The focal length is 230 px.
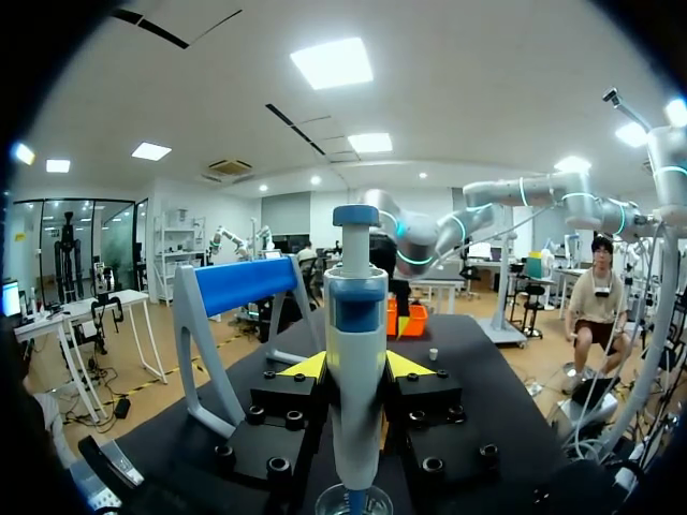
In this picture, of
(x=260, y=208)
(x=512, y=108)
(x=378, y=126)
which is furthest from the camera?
(x=260, y=208)

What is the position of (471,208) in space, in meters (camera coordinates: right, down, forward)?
(0.417, -0.213, 0.714)

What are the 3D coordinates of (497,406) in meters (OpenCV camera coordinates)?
(0.276, 0.266, 0.314)

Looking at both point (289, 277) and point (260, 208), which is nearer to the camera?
point (289, 277)

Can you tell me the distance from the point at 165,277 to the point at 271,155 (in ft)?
9.71

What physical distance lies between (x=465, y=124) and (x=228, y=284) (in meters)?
3.19

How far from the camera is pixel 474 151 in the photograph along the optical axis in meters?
3.06

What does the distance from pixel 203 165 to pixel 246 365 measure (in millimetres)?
4226

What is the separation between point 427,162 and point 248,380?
163.58 inches

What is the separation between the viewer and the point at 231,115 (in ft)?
6.24

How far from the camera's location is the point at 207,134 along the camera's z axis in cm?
217.8

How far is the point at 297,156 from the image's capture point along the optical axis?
3536mm

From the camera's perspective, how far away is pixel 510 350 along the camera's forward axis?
1889 mm

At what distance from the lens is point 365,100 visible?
1970 mm

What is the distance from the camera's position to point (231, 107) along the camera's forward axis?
176.0 centimetres

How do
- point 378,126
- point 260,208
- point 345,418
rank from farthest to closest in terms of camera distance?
point 260,208
point 378,126
point 345,418

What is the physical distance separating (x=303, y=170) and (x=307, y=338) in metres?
4.09

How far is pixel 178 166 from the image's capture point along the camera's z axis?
9.523 ft

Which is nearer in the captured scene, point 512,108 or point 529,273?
point 512,108

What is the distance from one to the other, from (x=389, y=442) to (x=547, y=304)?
184.96 inches

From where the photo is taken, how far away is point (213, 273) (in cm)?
27.6

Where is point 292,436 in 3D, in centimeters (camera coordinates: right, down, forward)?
(-2.1, 5.7, 6.0)

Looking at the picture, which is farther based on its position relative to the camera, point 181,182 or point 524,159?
point 181,182
